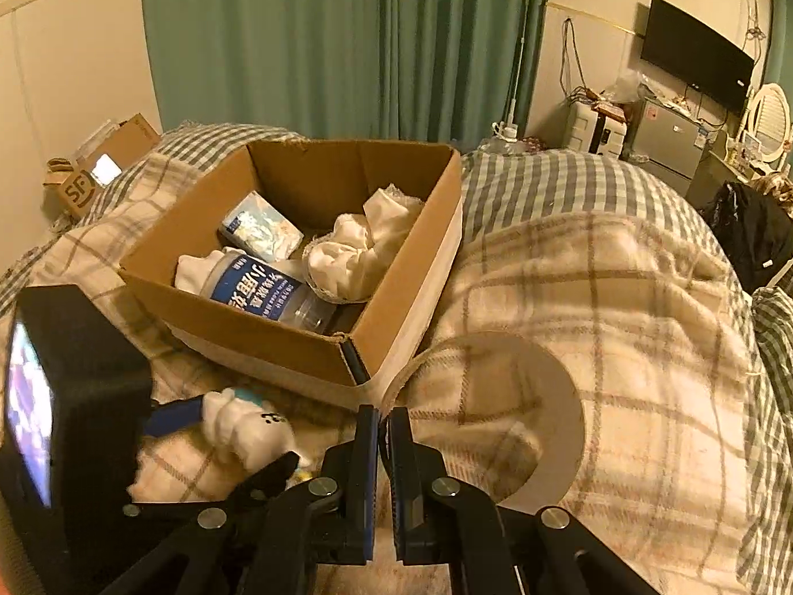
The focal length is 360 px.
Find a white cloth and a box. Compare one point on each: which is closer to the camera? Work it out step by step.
White cloth: at (347, 261), depth ≈ 22.0 cm
Box: at (312, 181), depth ≈ 32.6 cm
Compare the depths: 22.0 < 32.6
Answer: white cloth
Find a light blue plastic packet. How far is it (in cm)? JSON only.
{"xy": [255, 227], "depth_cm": 32.1}
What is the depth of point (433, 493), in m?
0.075
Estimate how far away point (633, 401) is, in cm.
14.6
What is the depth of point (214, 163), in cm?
38.9
